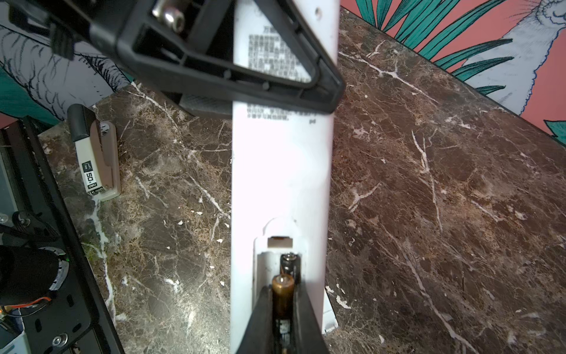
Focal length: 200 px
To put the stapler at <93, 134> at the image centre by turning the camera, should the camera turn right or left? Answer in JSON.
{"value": "left"}
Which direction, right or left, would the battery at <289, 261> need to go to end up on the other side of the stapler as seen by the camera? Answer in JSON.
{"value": "left"}
